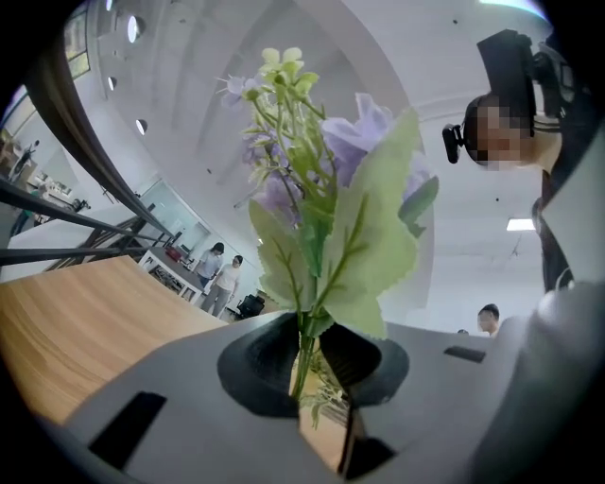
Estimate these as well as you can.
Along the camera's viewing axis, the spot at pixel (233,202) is 503.5cm out.
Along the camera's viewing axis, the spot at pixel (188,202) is 407.3cm out.
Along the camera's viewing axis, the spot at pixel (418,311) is 198.7cm out.
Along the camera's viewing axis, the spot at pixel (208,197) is 444.8cm out.
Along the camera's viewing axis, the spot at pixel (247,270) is 506.1cm out.
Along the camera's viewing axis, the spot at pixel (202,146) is 334.5cm out.
